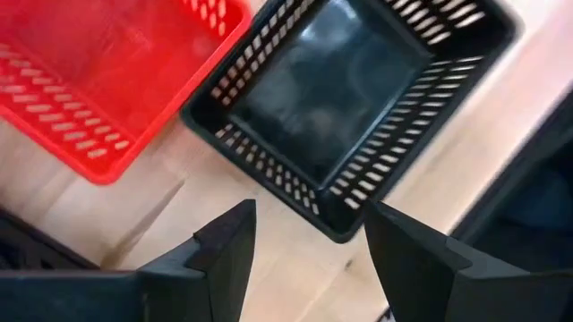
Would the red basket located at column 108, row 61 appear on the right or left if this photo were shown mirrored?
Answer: right
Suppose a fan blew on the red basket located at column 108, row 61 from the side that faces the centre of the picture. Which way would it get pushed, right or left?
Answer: left
